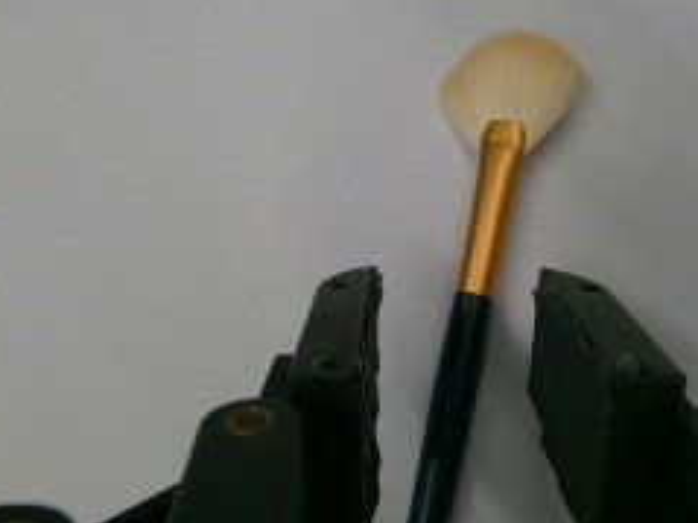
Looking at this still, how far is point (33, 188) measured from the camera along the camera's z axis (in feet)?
0.501

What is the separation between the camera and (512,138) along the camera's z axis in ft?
0.401

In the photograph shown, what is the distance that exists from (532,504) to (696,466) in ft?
0.183

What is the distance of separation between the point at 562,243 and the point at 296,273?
0.054m

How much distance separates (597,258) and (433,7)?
0.215 ft

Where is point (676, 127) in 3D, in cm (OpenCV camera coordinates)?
(6.5, -2.7, 12.1)

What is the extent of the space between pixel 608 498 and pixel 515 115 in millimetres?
78

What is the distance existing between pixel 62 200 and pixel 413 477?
0.329 ft

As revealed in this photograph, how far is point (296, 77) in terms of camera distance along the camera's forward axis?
143 mm

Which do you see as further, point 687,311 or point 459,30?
point 459,30

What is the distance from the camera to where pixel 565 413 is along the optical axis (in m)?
0.083

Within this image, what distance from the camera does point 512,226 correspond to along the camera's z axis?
12.4 centimetres

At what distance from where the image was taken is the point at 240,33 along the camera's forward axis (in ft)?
0.489

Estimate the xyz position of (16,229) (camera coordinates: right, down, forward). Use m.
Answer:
(-0.077, -0.007, 0.151)

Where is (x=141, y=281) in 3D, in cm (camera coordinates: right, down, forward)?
(-4.5, 0.5, 14.1)

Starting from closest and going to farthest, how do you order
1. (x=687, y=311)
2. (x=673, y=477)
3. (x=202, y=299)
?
(x=673, y=477), (x=687, y=311), (x=202, y=299)

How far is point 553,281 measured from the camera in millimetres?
93

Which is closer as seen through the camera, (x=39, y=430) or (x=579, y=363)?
(x=579, y=363)

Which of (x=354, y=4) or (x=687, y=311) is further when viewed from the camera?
(x=354, y=4)

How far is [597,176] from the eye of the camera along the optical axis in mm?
123

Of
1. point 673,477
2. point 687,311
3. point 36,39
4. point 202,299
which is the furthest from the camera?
point 36,39

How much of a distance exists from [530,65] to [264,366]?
81 mm

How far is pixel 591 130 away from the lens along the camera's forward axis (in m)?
0.125
